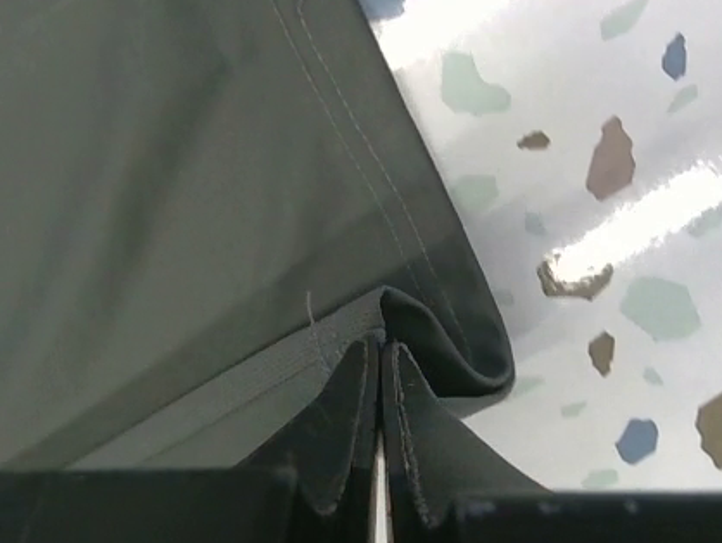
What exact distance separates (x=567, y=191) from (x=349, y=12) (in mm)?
79

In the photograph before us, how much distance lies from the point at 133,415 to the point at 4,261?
0.218 ft

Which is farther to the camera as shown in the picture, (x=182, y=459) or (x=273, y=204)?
(x=182, y=459)

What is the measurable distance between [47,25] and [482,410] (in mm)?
177

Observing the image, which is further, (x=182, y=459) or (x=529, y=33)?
(x=182, y=459)

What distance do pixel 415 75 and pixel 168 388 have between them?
129 millimetres

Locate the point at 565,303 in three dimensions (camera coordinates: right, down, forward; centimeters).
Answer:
(6.1, 1.0, 20.1)

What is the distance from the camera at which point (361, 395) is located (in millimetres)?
108

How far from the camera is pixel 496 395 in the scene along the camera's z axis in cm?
21.1

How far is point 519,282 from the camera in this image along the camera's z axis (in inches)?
7.92

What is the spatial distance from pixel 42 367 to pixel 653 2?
222 mm

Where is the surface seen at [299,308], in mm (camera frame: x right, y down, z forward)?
(-19, 12, 215)

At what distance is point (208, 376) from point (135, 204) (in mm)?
60

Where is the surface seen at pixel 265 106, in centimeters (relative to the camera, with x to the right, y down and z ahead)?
(-2.8, -4.8, 20.1)

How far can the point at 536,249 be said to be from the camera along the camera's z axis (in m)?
0.198

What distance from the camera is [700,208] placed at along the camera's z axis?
0.615 feet

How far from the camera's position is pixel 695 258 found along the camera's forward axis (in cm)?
19.1

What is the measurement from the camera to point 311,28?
0.633 ft

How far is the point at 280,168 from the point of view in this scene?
0.671ft

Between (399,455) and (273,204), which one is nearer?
(399,455)

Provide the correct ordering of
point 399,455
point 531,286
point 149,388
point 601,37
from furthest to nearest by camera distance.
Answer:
point 149,388 → point 531,286 → point 601,37 → point 399,455

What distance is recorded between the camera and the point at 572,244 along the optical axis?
0.643ft

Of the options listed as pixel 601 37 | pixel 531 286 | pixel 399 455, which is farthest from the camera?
pixel 531 286
